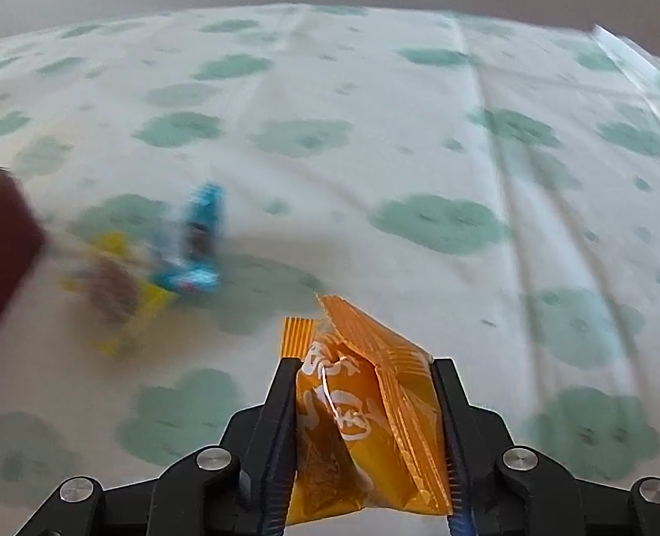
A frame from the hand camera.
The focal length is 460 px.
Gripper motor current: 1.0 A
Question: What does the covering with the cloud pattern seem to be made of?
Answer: Fabric

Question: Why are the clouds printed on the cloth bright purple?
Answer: They're green, not purple.

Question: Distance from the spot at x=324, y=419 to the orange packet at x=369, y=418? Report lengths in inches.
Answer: 0.5 inches

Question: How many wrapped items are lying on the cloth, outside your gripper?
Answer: Two

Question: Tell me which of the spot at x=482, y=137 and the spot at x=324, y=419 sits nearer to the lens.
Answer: The spot at x=324, y=419

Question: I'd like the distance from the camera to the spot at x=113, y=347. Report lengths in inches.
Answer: 7.6 inches

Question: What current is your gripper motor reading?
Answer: My gripper motor current reads 1.0 A.

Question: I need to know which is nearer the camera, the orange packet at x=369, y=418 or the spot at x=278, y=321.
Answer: The orange packet at x=369, y=418

